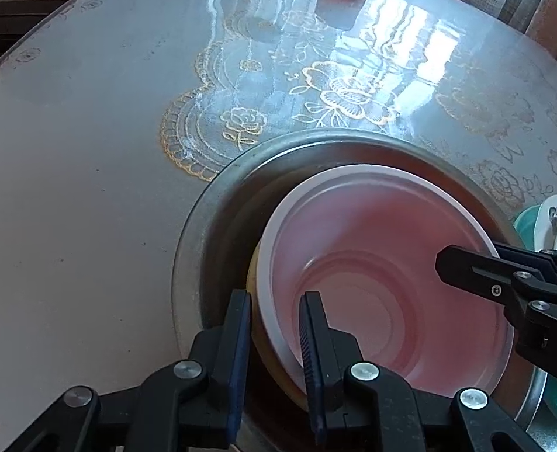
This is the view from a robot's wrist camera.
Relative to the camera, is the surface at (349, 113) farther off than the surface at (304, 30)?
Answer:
no
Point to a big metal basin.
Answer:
(217, 218)
